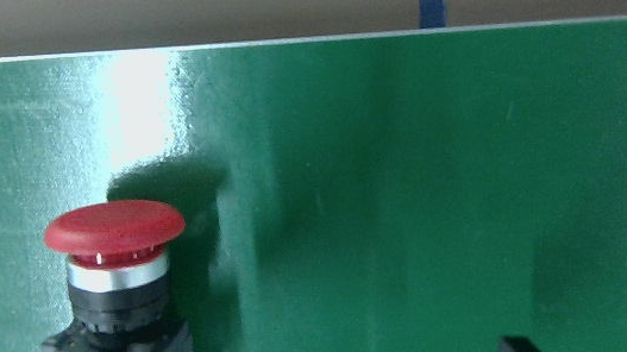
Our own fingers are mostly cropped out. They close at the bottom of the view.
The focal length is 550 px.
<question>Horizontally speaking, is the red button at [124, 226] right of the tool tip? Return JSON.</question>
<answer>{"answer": false}</answer>
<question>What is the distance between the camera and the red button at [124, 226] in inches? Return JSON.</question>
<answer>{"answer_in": 6.1}</answer>
